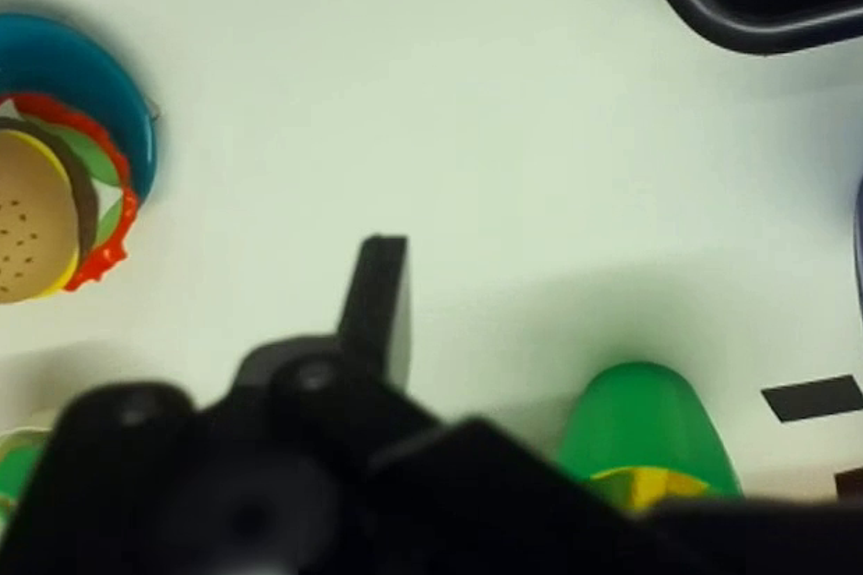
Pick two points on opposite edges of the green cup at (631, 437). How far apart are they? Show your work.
Real span ≈ 6.0 cm
Edges: (557, 450), (712, 424)
Apparent span = √((712 − 557)² + (450 − 424)²) = 157 px
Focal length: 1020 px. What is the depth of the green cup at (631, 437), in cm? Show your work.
Distance = focal length × real span ÷ apparent span = 1020 × 6.0 ÷ 157 = 39.0 cm
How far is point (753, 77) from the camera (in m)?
0.37
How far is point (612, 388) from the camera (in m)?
0.41
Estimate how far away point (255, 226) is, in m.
0.42
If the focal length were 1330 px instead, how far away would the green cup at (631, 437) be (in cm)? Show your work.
Distance = focal length × real span ÷ apparent span = 1330 × 6.0 ÷ 157 = 50.8 cm
